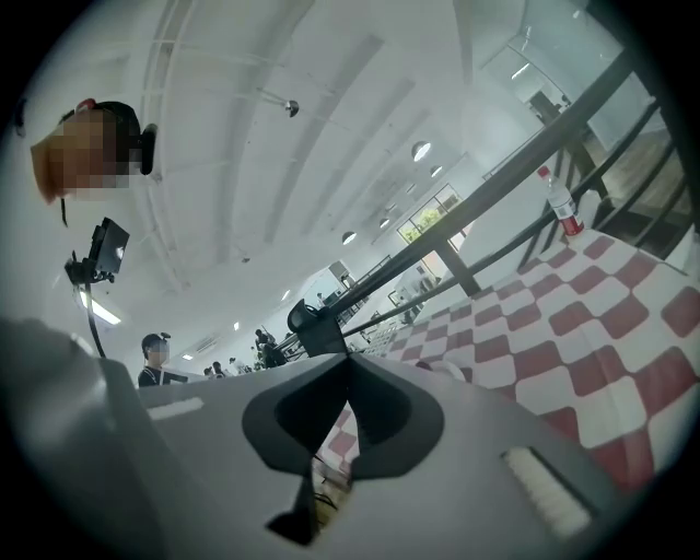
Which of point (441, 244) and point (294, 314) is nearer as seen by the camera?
point (441, 244)

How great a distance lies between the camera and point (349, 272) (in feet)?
22.23

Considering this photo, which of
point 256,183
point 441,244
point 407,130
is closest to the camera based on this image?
point 441,244

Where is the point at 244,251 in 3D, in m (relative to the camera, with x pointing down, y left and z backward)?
(-0.686, 2.763, -3.880)

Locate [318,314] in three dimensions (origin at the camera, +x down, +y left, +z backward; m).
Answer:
(0.245, 0.206, -1.064)

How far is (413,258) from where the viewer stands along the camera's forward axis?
28.05 inches

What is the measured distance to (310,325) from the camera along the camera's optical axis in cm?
113.0

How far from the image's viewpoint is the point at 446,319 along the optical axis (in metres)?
0.56

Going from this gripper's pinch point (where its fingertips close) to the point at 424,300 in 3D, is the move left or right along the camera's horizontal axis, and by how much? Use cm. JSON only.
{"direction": "right", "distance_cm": 38.0}

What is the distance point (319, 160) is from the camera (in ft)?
10.68

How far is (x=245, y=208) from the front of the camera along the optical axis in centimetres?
303.3

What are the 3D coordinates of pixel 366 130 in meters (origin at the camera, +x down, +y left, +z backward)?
(-3.447, -0.395, -3.132)

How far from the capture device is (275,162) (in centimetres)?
264.0

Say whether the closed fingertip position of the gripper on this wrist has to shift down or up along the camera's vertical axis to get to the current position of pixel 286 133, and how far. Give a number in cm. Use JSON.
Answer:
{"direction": "up", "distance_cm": 258.9}

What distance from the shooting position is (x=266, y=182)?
9.437 feet

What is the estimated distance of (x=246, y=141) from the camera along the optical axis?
195.4cm

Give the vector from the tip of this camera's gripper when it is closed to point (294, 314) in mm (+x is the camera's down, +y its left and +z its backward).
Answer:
(221, 400, -1061)

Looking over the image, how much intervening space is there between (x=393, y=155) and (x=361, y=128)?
158.9 cm

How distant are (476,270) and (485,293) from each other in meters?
0.14

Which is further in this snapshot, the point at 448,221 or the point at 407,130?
the point at 407,130

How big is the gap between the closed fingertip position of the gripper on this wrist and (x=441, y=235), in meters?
0.66

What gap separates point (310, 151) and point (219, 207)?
2138mm

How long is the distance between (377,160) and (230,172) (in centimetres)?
384.1

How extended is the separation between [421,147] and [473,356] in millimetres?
4147

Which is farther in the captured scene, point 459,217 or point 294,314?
point 294,314

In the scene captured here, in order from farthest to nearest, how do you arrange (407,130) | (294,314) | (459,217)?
1. (407,130)
2. (294,314)
3. (459,217)

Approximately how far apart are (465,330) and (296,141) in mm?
3703
